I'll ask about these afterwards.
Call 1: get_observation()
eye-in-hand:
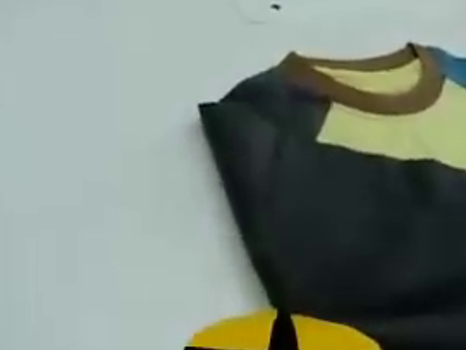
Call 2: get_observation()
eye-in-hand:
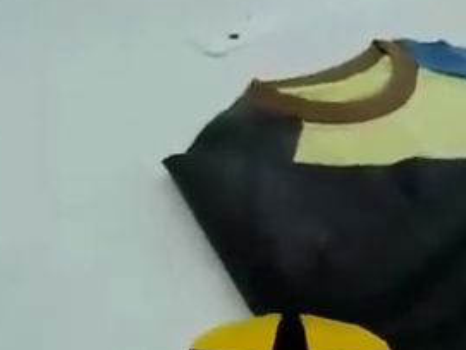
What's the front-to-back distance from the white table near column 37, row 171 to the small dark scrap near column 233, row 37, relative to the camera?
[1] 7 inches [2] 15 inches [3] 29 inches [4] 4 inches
4

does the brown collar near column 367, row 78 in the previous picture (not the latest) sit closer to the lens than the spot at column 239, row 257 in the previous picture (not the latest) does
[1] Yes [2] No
2

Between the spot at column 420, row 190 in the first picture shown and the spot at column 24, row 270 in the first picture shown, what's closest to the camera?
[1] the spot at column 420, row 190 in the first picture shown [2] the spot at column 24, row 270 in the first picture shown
2

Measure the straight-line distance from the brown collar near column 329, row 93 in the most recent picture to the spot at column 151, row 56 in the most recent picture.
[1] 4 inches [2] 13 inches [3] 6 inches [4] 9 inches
3

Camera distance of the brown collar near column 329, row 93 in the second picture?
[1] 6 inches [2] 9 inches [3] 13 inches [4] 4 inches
2

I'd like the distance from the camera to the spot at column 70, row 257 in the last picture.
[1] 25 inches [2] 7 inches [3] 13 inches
2

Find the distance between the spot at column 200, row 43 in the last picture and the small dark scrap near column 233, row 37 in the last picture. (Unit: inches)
1 inch

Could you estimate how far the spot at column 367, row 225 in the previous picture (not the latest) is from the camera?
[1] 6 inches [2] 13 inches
1

